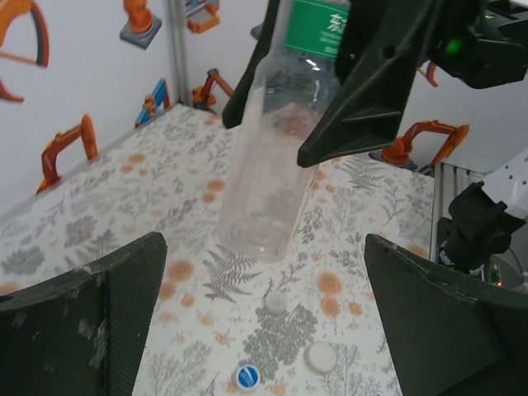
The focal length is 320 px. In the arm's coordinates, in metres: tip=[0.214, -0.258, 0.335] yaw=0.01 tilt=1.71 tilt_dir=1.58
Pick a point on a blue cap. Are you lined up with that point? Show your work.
Blue cap: pixel (248, 377)
Going straight down, the gripper lands: below the picture
Gap right in the picture ≈ -0.013 m
Gap up in the picture ≈ 0.048 m
Picture right, in the arm's axes = (cos(yaw), sin(yaw)) = (cos(0.01), sin(0.01)) = (1.000, 0.010)
Picture up, in the arm's axes = (-sin(yaw), cos(yaw)) = (-0.010, 1.000)
Move = gap right · picture right + gap up · picture up = -0.013 · (1.000, 0.010) + 0.048 · (-0.010, 1.000) = (-0.013, 0.048) m
New position = tip + move = (0.214, -0.258) + (-0.013, 0.048) = (0.201, -0.210) m
Length of the move = √((-0.013)² + 0.048²) = 0.050 m
Lined up (within 0.02 m)? 0.050 ≥ 0.02, so no
